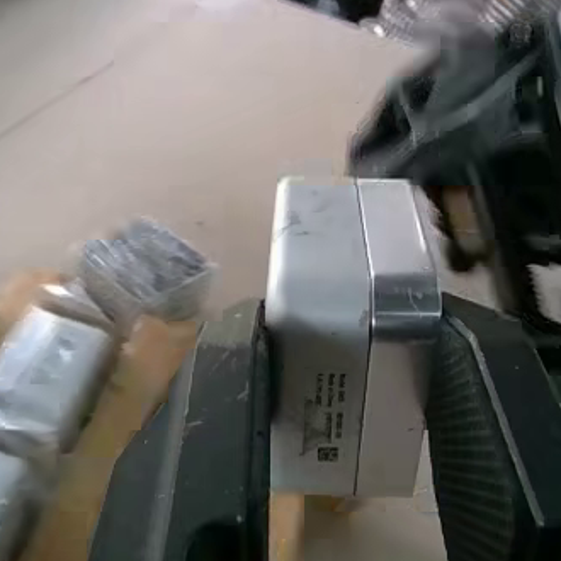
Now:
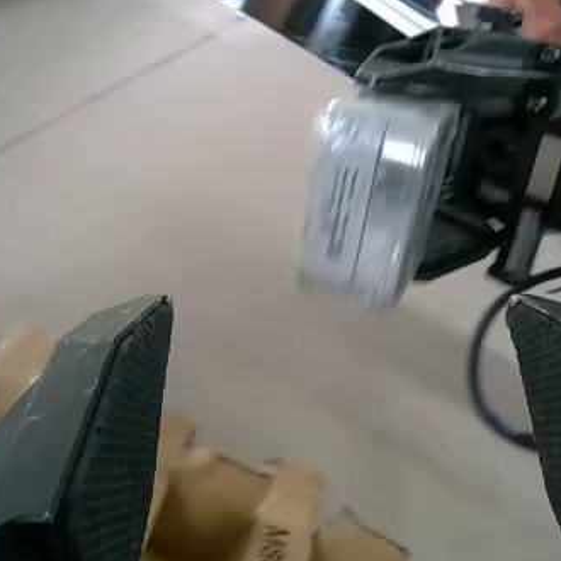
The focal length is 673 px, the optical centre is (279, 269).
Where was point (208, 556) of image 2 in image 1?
hidden
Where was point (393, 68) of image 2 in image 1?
moved
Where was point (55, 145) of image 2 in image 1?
[51, 128]
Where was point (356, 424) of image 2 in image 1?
hidden
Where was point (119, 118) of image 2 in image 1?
[110, 95]
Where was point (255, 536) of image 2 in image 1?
hidden
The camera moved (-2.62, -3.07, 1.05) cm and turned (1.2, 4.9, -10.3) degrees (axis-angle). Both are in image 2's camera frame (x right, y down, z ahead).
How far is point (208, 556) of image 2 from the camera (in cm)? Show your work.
Same point in image 1: hidden, so can't triangulate
Depth by eye ≈ 20.3 cm
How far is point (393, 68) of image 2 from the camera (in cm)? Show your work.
Same point in image 1: it moved, so can't triangulate
Depth by eye ≈ 16.7 cm
